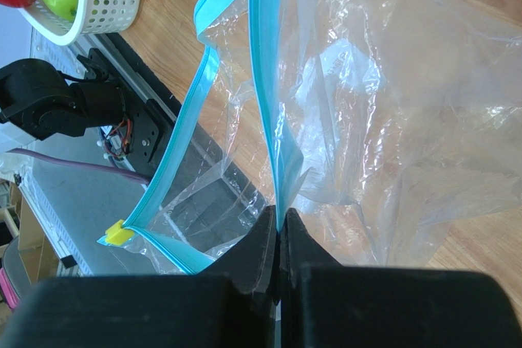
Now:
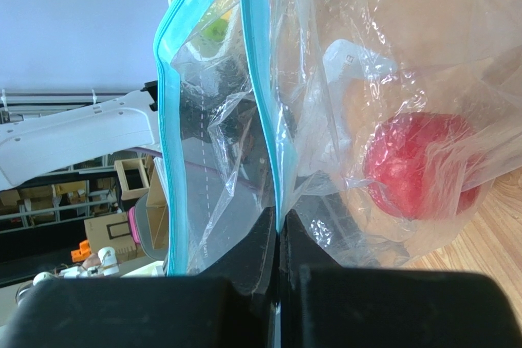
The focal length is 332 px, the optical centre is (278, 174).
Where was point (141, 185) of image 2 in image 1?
[10, 238]
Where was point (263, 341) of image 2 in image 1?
on the gripper
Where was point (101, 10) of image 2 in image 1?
out of view
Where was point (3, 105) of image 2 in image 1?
out of view
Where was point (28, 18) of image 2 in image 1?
out of view
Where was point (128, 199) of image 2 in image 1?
out of view
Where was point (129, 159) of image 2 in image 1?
out of view
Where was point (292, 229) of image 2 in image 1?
on the gripper
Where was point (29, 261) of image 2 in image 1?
out of view
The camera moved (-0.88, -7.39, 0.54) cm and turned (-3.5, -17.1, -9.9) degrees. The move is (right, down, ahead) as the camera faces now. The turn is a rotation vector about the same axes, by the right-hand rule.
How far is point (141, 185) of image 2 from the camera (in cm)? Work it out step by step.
Same point in image 1: (10, 238)
Lens distortion: small
Corrected for the turn = (10, 238) rotated by (3.5, 17.1, 9.9) degrees = (142, 177)
Parallax in y = 177 - 185 = -8 px, too small to triangulate
Depth by eye ≈ 392.5 cm
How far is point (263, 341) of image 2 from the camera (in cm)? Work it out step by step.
Same point in image 1: it moves with the camera, so can't triangulate
Depth by eye ≈ 6.2 cm
